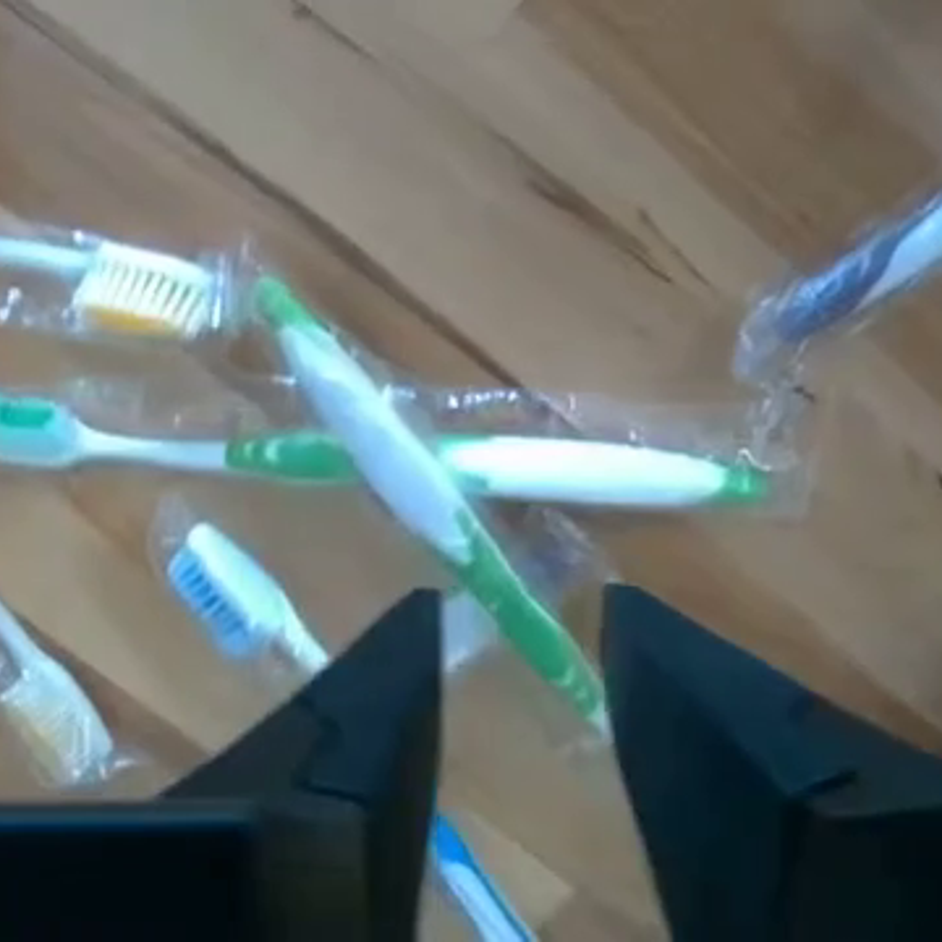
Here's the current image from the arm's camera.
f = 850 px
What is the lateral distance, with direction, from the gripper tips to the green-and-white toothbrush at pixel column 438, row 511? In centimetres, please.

Left by 1.4 centimeters.

